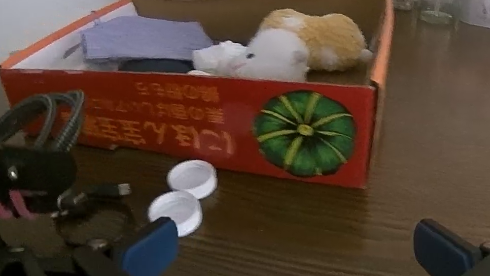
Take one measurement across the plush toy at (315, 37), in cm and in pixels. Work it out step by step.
Real size ≈ 5.1 cm
Endpoints: (313, 69), (318, 16)
Apparent size = √((318 - 313)² + (69 - 16)²) = 53 px
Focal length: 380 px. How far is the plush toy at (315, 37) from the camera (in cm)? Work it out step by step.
Distance from the camera = focal length × real size / apparent size = 380 × 5.1 / 53 = 36.6 cm
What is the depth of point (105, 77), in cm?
22.8
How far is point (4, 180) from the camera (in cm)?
12.4
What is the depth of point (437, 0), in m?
0.523
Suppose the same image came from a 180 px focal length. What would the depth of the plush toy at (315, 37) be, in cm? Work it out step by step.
Distance from the camera = focal length × real size / apparent size = 180 × 5.1 / 53 = 17.3 cm
